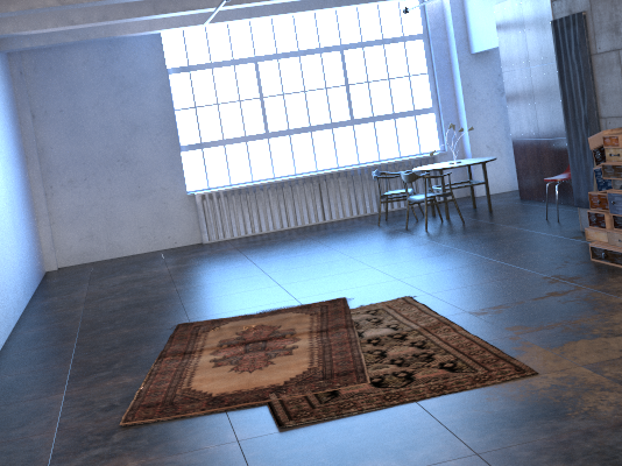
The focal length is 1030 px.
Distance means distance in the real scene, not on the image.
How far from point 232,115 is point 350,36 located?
2.49 meters

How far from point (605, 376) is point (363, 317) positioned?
3.10 meters

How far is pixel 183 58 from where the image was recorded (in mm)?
17467

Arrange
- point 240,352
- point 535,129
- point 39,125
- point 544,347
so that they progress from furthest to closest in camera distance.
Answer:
point 39,125, point 535,129, point 240,352, point 544,347

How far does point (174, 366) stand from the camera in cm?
828

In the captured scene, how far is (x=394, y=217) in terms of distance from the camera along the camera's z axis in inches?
665

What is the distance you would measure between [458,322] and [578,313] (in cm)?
97

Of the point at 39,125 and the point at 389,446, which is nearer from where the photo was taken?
the point at 389,446

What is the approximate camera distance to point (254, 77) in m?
17.7

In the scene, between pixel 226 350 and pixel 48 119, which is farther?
pixel 48 119

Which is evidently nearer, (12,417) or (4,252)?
(12,417)

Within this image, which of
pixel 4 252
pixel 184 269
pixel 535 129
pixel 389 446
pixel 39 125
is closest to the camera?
pixel 389 446

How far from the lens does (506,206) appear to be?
1586 cm

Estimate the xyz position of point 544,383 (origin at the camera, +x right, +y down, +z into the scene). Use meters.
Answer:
(1.42, 0.92, 6.25)

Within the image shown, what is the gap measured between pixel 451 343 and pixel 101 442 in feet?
8.52

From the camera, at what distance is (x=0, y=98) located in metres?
14.4

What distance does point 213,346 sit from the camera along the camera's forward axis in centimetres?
877

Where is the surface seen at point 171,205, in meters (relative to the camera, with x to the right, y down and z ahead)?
(-2.34, -0.47, 17.51)

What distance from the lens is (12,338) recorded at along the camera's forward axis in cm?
1104

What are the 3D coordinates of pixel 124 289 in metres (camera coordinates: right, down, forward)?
(-2.39, 0.72, 13.42)

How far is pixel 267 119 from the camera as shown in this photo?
17.8 metres

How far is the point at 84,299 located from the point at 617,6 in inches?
285

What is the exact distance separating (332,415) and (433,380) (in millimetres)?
786
